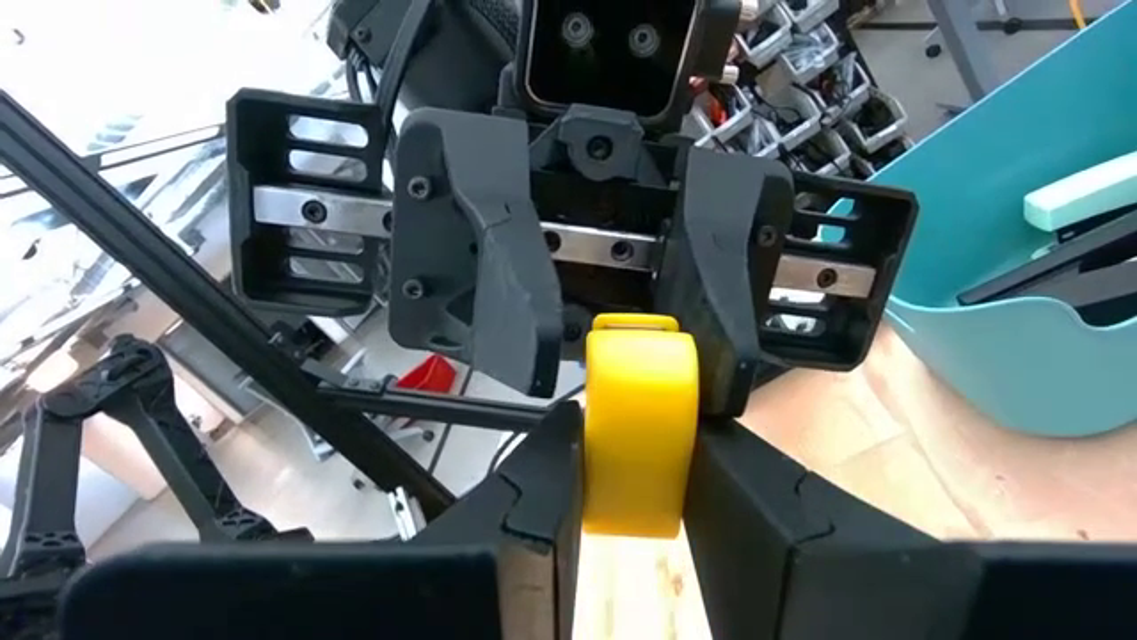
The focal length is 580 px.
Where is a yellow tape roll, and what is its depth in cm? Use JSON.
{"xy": [642, 363], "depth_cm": 9.0}
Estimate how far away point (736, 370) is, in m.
0.09
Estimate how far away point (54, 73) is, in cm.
301.6
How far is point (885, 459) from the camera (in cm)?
37.5
